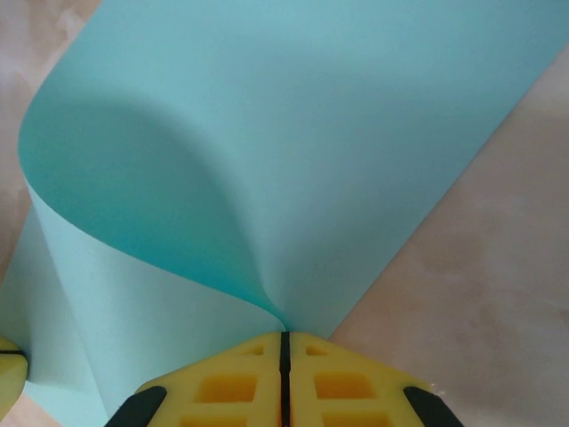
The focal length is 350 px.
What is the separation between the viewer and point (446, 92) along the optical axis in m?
0.073

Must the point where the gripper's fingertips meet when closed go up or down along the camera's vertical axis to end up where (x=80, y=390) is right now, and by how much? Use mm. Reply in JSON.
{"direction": "down", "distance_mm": 25}

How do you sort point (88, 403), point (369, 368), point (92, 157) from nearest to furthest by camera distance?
point (369, 368) < point (92, 157) < point (88, 403)

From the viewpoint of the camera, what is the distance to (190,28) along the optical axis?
84 mm

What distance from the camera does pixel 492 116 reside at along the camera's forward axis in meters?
0.072

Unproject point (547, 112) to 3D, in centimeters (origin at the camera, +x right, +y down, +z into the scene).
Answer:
(5.2, -2.1, 6.9)

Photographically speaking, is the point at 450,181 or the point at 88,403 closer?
the point at 450,181

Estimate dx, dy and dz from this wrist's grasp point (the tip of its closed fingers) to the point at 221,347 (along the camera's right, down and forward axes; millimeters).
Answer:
(-18, 1, 5)

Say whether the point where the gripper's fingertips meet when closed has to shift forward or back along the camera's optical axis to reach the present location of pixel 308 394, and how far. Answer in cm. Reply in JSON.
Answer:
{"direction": "back", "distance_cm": 3.2}

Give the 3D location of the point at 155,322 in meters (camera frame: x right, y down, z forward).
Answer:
(-0.039, 0.031, 0.104)

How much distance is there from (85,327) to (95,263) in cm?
2.3

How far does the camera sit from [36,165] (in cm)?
10.5

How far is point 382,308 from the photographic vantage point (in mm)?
86

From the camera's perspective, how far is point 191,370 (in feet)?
0.229

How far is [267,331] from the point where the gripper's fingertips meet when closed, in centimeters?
0.7

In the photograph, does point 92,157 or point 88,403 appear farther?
point 88,403

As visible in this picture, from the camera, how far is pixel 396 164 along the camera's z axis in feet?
0.257

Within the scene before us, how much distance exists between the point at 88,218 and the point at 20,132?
3.3 centimetres

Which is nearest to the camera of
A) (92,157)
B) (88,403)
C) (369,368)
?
(369,368)

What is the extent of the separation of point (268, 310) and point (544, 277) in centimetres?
6.4

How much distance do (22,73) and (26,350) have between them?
0.093m

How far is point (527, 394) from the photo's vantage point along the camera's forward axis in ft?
0.264

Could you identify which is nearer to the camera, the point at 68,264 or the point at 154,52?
the point at 154,52

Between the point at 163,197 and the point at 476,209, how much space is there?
0.254 ft

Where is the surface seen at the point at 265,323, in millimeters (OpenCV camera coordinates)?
(-5, 28, 93)

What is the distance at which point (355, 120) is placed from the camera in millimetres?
79
